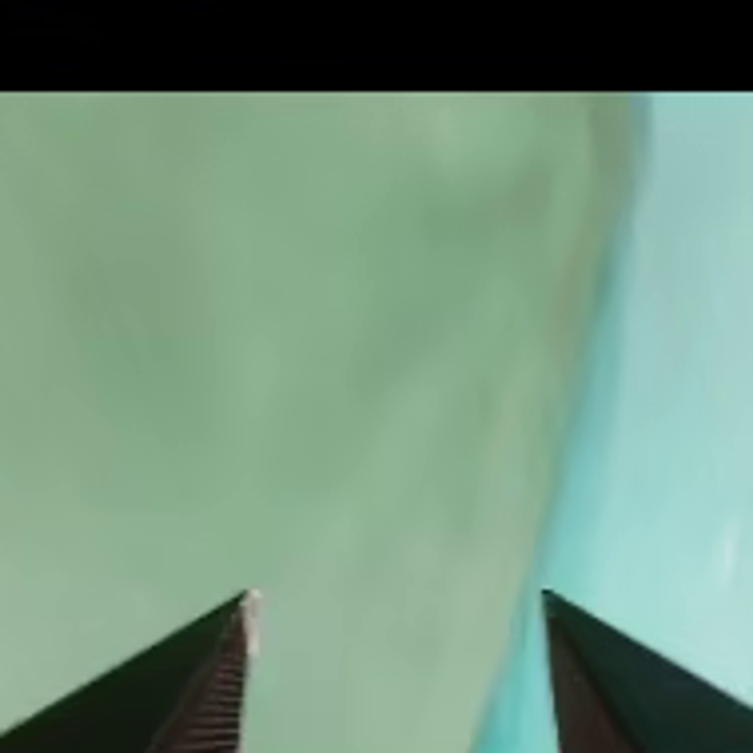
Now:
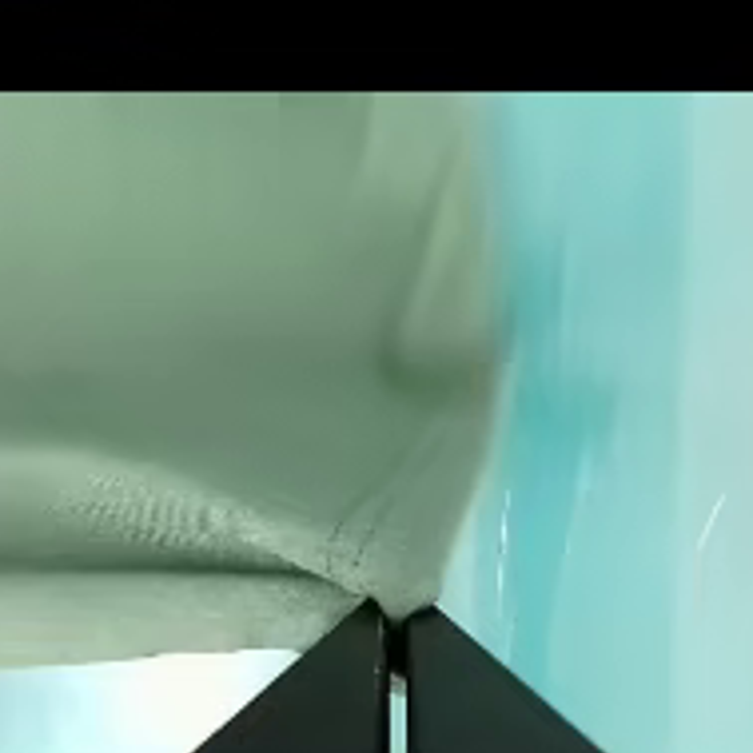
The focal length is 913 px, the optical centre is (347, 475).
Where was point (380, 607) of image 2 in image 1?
on the gripper
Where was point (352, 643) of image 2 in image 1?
on the gripper
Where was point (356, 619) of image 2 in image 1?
on the gripper
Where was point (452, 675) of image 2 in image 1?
on the gripper
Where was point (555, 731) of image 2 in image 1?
on the gripper
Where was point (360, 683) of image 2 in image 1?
on the gripper
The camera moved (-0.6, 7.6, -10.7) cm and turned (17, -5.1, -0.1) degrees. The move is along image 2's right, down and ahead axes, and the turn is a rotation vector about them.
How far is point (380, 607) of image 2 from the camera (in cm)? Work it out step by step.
Match in image 1: it moves with the camera, so can't triangulate
Estimated depth ~ 16.0 cm
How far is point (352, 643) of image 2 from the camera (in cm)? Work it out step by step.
Match in image 1: it moves with the camera, so can't triangulate
Estimated depth ~ 14.2 cm
